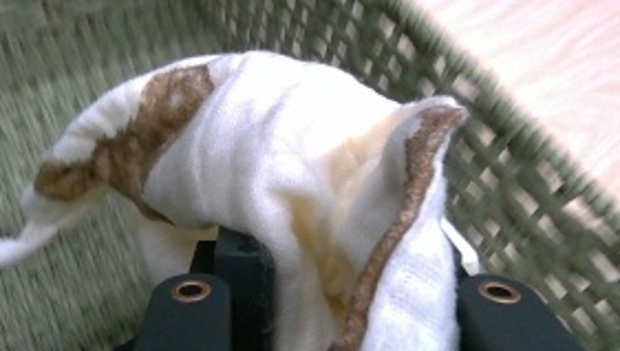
Please compute the straight-line distance between the cloth at (303, 208) and the basket wall at (510, 195).
1: 99 millimetres
2: 46 millimetres
3: 22 millimetres
1
Let me know the depth of the cloth at (303, 208).
1: 86 millimetres
2: 185 millimetres
1
distance from camera to the basket wall at (510, 195)?
1: 160 millimetres
2: 319 millimetres
1
What depth does the camera see the spot at (455, 168) at?
1: 363 millimetres
2: 175 millimetres
3: 84 millimetres
4: 41 millimetres
2
Can you tell how far the spot at (162, 7) is from the camera?
1: 106 millimetres
2: 511 millimetres
3: 302 millimetres
4: 179 millimetres
3
What depth does the camera see the spot at (56, 1) at?
1: 264 millimetres
2: 128 millimetres
3: 542 millimetres
4: 1114 millimetres
1
Taking the spot at (398, 67) as the reference, how far behind it is the spot at (25, 120) in depth?
1: 244 millimetres
2: 128 millimetres
3: 67 millimetres
3
Distance, the spot at (56, 1) to the spot at (398, 67)?
1: 335 millimetres
2: 205 millimetres
2
